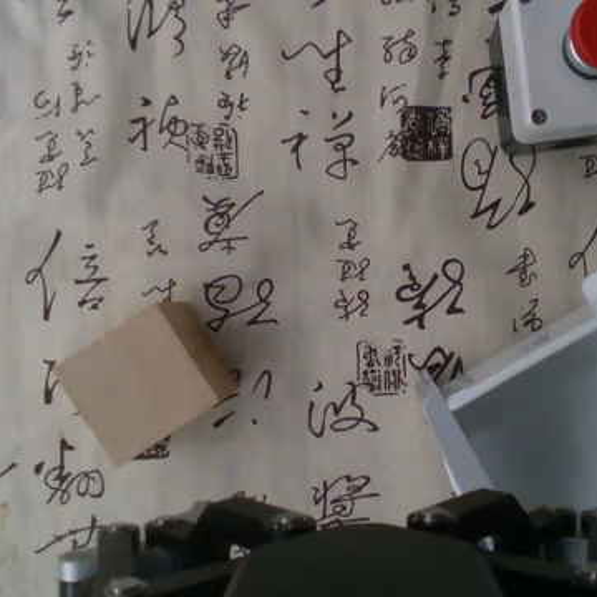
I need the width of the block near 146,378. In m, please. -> Best guess: 0.070 m.
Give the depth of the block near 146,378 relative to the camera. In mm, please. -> It's roughly 344 mm from the lens.
